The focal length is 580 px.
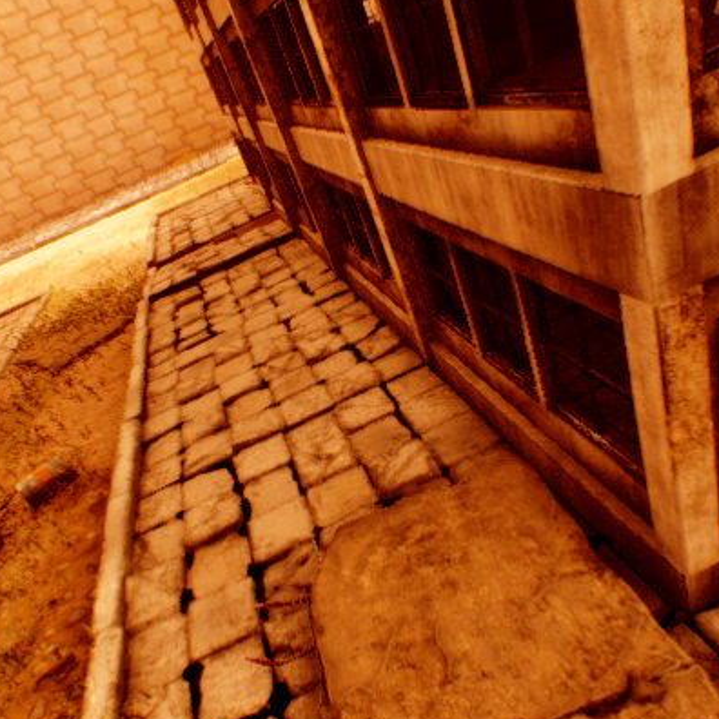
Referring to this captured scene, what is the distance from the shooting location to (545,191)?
394 centimetres

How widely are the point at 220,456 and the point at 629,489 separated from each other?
5832 millimetres

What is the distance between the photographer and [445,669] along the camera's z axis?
441cm

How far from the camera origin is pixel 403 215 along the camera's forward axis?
7.56m

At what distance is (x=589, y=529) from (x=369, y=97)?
535 centimetres

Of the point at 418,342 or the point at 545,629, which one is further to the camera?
the point at 418,342

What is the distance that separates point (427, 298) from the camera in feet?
27.4

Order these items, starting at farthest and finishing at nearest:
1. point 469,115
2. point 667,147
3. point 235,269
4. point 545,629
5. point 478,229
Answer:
point 235,269 > point 478,229 > point 469,115 > point 545,629 > point 667,147

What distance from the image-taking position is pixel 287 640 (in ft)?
18.4

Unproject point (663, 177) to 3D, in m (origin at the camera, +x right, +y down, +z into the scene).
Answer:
(1.57, -0.94, 3.13)

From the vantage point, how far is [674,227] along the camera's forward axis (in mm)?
3267

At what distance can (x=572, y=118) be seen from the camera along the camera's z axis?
357 cm

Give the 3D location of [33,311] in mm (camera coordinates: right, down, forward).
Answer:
(-13814, -2021, 23824)

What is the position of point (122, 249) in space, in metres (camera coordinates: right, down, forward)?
(-11.40, -5.24, 27.28)

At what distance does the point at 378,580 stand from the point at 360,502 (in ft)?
5.50

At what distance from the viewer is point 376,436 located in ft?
26.2

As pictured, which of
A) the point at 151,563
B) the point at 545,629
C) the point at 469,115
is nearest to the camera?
the point at 545,629

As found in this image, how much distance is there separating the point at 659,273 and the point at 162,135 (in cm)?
4510

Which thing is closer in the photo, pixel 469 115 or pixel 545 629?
pixel 545 629

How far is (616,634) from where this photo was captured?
4.25 meters

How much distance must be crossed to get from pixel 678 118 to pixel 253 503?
20.8 ft

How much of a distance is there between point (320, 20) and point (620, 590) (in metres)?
6.57

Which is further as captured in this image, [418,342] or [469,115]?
[418,342]
